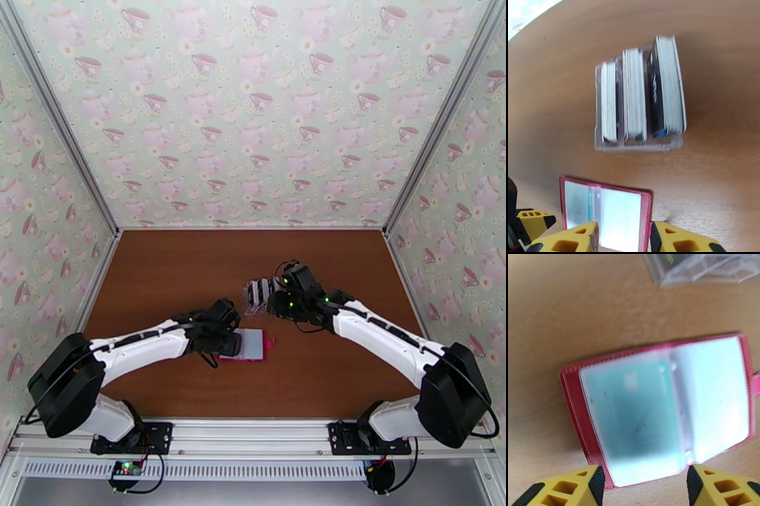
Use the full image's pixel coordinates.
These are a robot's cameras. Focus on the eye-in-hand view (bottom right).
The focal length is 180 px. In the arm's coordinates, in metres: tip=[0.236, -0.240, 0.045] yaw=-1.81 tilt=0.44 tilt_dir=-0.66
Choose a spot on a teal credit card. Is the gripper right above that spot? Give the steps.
Teal credit card: at (631, 420)
Where the gripper would land: (644, 449)
Gap right in the image ≈ -0.009 m
Gap up in the image ≈ 0.023 m
Image right, in the arm's axes = (cos(yaw), sin(yaw)) = (cos(-1.81), sin(-1.81)) = (-0.237, -0.972)
Image up, in the arm's axes = (-sin(yaw), cos(yaw)) = (0.972, -0.237)
Move = gap right · image right + gap up · image up = -0.009 · (-0.237, -0.972) + 0.023 · (0.972, -0.237) = (0.024, 0.003) m
New position = tip + move = (0.236, -0.240) + (0.024, 0.003) = (0.260, -0.237) m
Distance to move = √(0.024² + 0.003²) = 0.024 m
Lined up (within 0.02 m)? 0.024 ≥ 0.02, so no
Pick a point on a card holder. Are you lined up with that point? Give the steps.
Card holder: at (664, 408)
Where the gripper would land: (644, 449)
Gap right in the image ≈ 0.014 m
Gap up in the image ≈ 0.030 m
Image right, in the arm's axes = (cos(yaw), sin(yaw)) = (cos(-1.81), sin(-1.81)) = (-0.237, -0.972)
Image up, in the arm's axes = (-sin(yaw), cos(yaw)) = (0.972, -0.237)
Move = gap right · image right + gap up · image up = 0.014 · (-0.237, -0.972) + 0.030 · (0.972, -0.237) = (0.026, -0.021) m
New position = tip + move = (0.236, -0.240) + (0.026, -0.021) = (0.262, -0.261) m
Distance to move = √(0.026² + (-0.021)²) = 0.033 m
Lined up (within 0.02 m)? 0.033 ≥ 0.02, so no
